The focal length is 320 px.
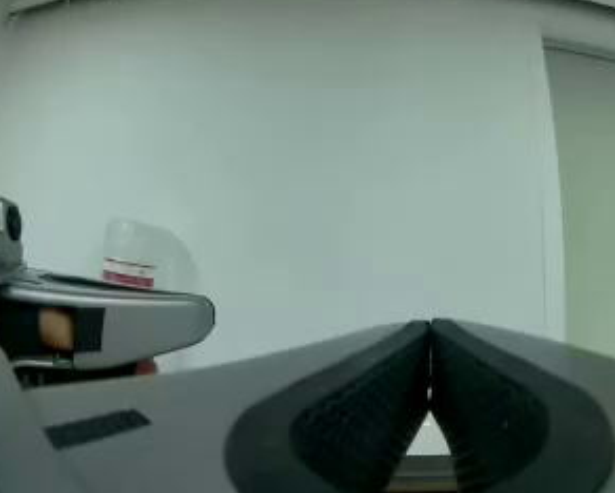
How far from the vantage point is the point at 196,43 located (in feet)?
4.937

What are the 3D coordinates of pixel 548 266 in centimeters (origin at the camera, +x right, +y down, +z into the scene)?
(92.9, 13.4, 104.2)

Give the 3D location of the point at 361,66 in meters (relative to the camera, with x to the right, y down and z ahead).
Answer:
(0.205, -0.816, 1.295)

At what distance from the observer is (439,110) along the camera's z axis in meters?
1.194

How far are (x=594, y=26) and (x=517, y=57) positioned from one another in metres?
0.740

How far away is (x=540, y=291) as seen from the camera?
3.428ft

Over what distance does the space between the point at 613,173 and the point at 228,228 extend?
75.91 inches

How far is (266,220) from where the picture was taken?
1310mm

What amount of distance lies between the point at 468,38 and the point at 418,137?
0.649 meters

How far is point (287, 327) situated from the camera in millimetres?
1253

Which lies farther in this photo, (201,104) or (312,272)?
(201,104)

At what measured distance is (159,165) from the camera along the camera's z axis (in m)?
1.448

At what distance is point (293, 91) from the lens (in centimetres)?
135.0

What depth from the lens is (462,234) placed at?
3.721 feet

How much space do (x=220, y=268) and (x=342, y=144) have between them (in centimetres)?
69.2

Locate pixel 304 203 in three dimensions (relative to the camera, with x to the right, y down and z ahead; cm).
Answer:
(-1.6, -16.7, 128.4)

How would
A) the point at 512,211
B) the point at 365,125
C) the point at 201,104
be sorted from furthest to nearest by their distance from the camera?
the point at 201,104 > the point at 365,125 > the point at 512,211

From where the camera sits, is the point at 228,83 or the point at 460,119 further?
the point at 228,83

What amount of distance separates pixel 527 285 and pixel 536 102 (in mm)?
864

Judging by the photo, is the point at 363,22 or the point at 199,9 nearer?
the point at 363,22

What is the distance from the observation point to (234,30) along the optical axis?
1.468 metres

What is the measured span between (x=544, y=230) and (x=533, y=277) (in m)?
0.201

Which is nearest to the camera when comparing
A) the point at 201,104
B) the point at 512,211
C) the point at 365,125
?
the point at 512,211
